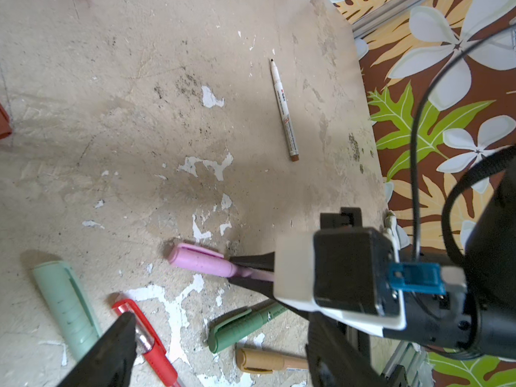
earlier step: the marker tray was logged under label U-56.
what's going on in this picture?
a robot gripper is holding a pink pen or marker over a worn, paint-chipped surface with other pens scattered around and a floral fabric off to the side.
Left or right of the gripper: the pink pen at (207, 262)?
Left, as far as I can tell.
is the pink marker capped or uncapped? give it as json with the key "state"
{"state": "capped"}
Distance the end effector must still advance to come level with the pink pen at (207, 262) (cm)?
8.9 centimeters along the approach axis.
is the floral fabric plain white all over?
no, it's patterned
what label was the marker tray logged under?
the marker tray was logged under label U-56.
